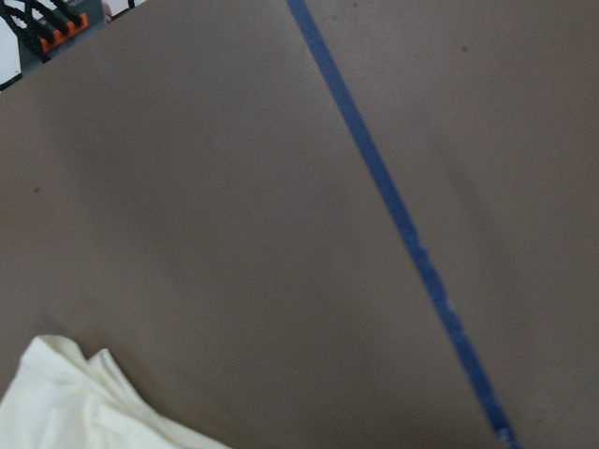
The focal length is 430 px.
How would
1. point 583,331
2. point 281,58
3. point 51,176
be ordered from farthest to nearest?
1. point 51,176
2. point 281,58
3. point 583,331

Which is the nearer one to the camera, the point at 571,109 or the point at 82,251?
the point at 571,109

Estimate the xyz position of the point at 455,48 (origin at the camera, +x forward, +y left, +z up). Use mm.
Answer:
(261, -93, 106)

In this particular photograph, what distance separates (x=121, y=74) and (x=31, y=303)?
171mm

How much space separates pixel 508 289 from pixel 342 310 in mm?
97

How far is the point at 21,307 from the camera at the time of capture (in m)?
0.30

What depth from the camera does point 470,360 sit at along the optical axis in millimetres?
252

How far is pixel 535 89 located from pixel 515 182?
5.6 cm

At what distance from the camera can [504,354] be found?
24.9 centimetres

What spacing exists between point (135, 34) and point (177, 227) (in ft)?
0.45

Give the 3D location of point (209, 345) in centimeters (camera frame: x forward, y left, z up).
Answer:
(27.9, 5.9, -7.9)

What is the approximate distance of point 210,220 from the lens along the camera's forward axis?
0.28 metres

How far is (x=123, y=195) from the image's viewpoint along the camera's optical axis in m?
0.29

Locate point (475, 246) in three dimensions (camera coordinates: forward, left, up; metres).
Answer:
(0.254, -0.103, -0.014)

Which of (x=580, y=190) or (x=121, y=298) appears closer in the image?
(x=580, y=190)

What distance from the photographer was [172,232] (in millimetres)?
287

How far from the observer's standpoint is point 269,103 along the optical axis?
0.917ft

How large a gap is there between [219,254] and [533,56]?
22.5 centimetres

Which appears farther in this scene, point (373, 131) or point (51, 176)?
point (51, 176)

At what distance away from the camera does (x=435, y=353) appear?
0.26 m

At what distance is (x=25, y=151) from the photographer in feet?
1.01

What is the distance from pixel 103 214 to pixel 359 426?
0.709ft

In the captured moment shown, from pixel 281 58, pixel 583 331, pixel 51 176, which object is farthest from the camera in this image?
pixel 51 176
